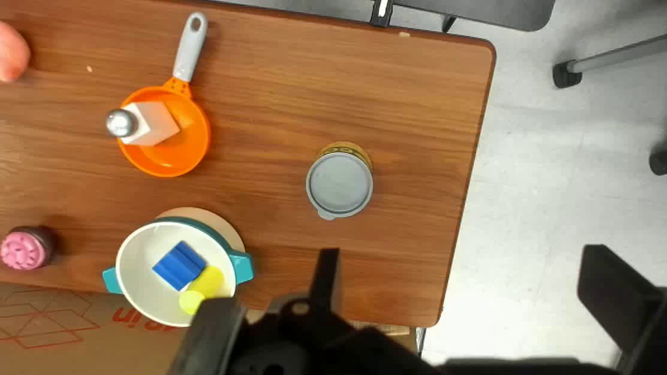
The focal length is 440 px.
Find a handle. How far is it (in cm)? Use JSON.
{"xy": [241, 259], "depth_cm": 45.5}
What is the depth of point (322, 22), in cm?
43.1
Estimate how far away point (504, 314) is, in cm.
143.2
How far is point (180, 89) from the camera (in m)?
0.427
